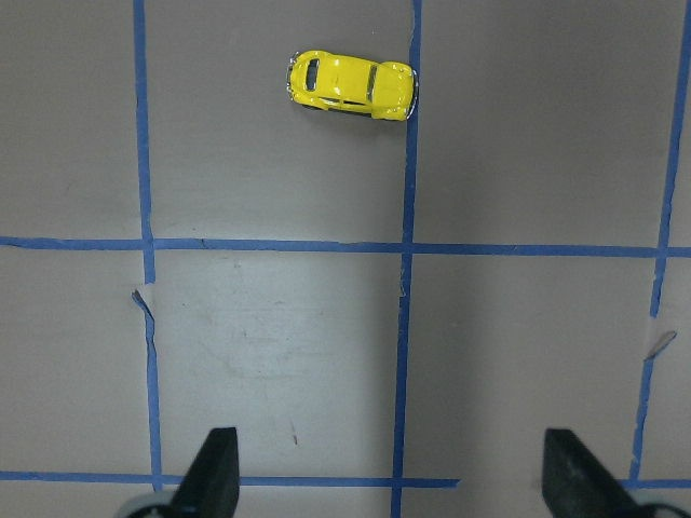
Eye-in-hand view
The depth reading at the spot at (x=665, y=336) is 19 inches.
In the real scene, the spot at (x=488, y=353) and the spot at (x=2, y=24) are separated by 21 inches, point to point.
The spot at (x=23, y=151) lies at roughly 18 inches from the camera.
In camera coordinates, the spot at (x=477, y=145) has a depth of 18 inches.
